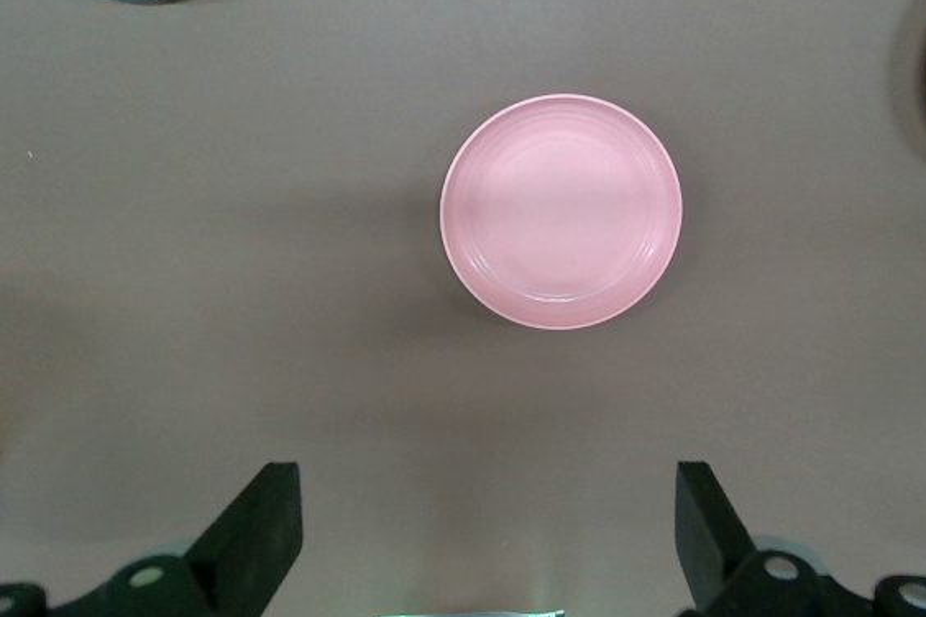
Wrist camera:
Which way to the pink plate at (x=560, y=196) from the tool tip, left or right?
right

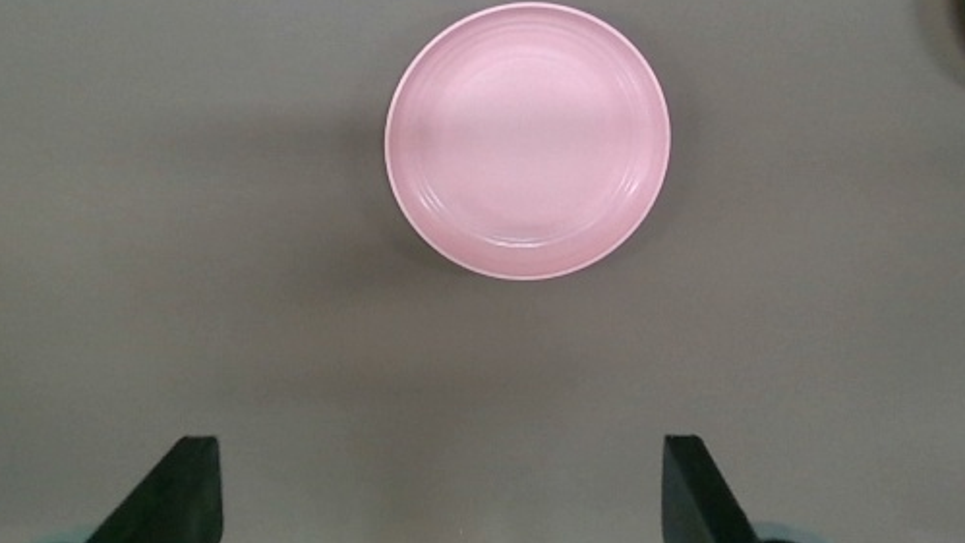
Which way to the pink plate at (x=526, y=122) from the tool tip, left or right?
right

